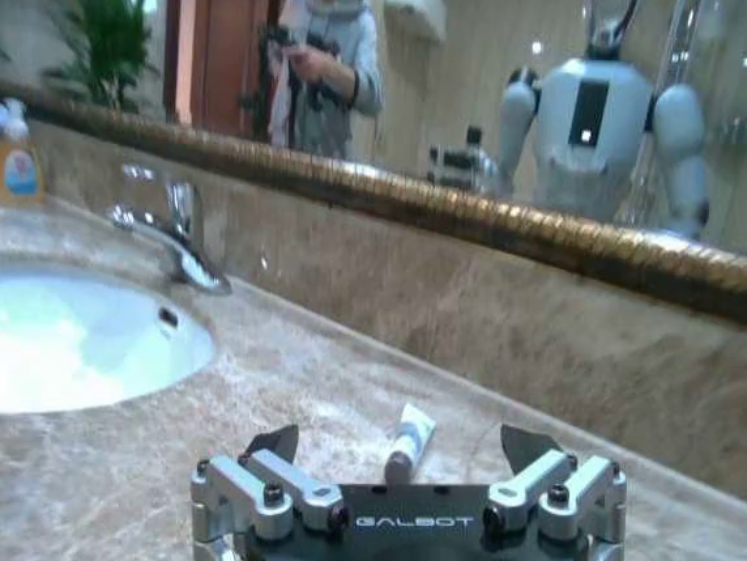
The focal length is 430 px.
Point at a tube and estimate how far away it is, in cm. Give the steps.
Position in the image: (417, 426)
Edges: (393, 442), (424, 452)
Span in pixels = √((424 − 393)² + (452 − 442)²) = 33 px
Real span ≈ 2.9 cm
Distance from the camera = focal length × real span / span in pixels = 430 × 2.9 / 33 = 37.8 cm
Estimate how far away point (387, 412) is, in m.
0.444
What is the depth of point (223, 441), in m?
0.353
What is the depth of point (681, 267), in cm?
41.9
